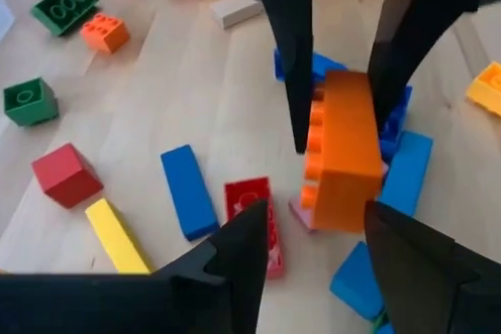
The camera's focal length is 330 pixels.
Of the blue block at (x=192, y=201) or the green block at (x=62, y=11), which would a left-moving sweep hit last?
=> the green block
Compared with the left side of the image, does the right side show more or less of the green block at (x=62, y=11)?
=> less
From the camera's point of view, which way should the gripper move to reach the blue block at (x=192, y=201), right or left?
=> left
